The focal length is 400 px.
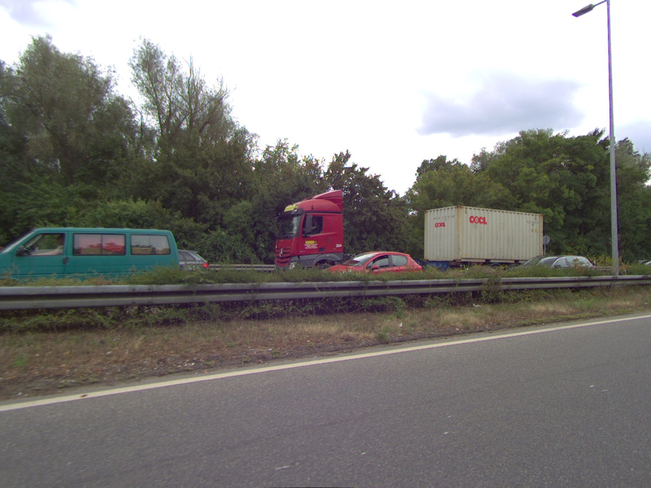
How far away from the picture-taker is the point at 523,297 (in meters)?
11.0

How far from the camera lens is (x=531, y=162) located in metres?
41.3

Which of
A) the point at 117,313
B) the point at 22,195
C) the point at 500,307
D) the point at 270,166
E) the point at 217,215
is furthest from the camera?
the point at 270,166

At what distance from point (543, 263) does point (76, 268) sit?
12.5m

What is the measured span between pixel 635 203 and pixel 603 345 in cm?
4700

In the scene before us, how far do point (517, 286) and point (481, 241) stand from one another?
940 centimetres

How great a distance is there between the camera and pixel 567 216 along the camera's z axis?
134 ft

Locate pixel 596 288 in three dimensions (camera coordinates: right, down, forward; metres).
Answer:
(8.67, 1.38, 13.04)

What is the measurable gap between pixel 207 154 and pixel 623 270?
76.4ft

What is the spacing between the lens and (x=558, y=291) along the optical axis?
11.9 m

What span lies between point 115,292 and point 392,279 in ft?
17.4

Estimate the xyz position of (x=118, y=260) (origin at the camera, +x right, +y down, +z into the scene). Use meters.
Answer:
(-5.13, 0.38, 9.78)

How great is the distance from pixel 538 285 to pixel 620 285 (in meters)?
4.05

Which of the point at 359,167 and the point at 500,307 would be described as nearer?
the point at 500,307

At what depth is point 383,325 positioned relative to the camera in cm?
672

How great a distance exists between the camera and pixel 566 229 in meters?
41.6

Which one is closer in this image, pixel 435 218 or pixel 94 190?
pixel 435 218

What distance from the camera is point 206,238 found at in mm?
23934

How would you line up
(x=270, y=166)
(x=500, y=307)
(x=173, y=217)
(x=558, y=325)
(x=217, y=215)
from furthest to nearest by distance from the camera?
(x=270, y=166), (x=217, y=215), (x=173, y=217), (x=500, y=307), (x=558, y=325)

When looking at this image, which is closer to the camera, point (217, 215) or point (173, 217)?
point (173, 217)

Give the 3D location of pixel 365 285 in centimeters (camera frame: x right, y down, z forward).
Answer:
(84, 83, 841)

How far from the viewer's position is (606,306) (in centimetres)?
982

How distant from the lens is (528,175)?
3988cm
